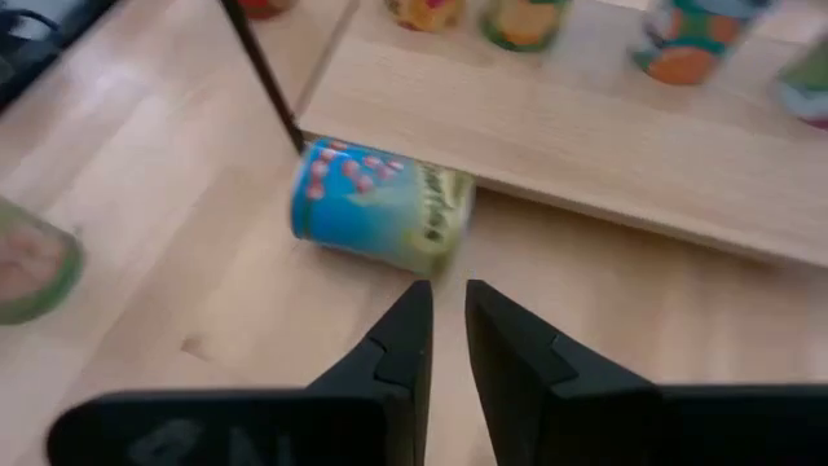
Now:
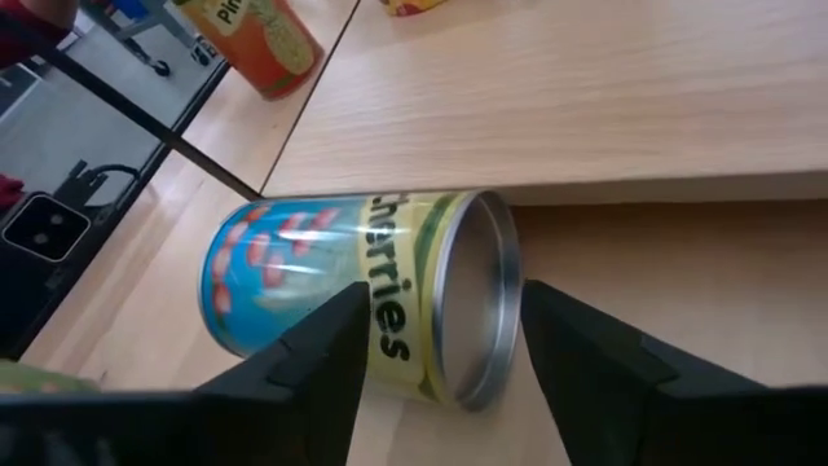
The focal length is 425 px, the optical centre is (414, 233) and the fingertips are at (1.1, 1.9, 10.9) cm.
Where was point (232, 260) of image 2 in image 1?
[329, 169]
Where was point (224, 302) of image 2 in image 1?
[316, 192]
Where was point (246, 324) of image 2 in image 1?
[334, 210]
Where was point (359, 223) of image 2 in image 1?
[417, 176]
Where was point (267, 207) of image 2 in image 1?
[344, 145]
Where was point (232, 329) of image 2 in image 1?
[317, 211]
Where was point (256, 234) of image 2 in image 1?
[347, 159]
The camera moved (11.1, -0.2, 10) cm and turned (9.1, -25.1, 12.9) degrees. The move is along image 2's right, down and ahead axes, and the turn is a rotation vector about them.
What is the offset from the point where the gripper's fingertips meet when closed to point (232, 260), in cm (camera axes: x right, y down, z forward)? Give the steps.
Match in image 1: (329, 169)
Lens distortion: small
Without the rotation = (329, 169) rotated by (-9.1, 25.1, -12.9) degrees = (512, 237)
Parallax in x = 512 − 232 = 280 px
Pixels from centre = 512 − 414 = 98 px
Depth = (focal length × move right − pixels from centre × move ahead) ÷ parallax = (425 × 11.1 − 98 × 10) ÷ 280 = (4717.5 − 980) ÷ 280 = 3737.5 ÷ 280 = 13.3 cm
Right of the camera = (x − centre x) × depth ÷ focal length = (232 − 414) × 13.3 ÷ 425 = -5.7 cm
Down from the camera = (y − centre y) × depth ÷ focal length = (260 − 233) × 13.3 ÷ 425 = 0.8 cm
Offset = (right, down, depth) − fingertips = (-5.7, 0.8, 13.3) − (1.1, 1.9, 10.9) = (-6.8, -1.1, 2.4) cm
Is that point where the fingertips would close? no
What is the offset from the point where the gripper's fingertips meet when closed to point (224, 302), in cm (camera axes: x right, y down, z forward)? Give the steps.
Match in image 1: (316, 192)
Lens distortion: small
Without the rotation = (316, 192) rotated by (-9.1, 25.1, -12.9) degrees = (505, 262)
Parallax in x = 505 − 224 = 281 px
Pixels from centre = 505 − 414 = 91 px
Depth = (focal length × move right − pixels from centre × move ahead) ÷ parallax = (425 × 11.1 − 91 × 10) ÷ 281 = (4717.5 − 910) ÷ 281 = 3807.5 ÷ 281 = 13.5 cm
Right of the camera = (x − centre x) × depth ÷ focal length = (224 − 414) × 13.5 ÷ 425 = -6.0 cm
Down from the camera = (y − centre y) × depth ÷ focal length = (302 − 233) × 13.5 ÷ 425 = 2.2 cm
Offset = (right, down, depth) − fingertips = (-6.0, 2.2, 13.5) − (1.1, 1.9, 10.9) = (-7.1, 0.3, 2.6) cm
Is that point where the fingertips would close? no
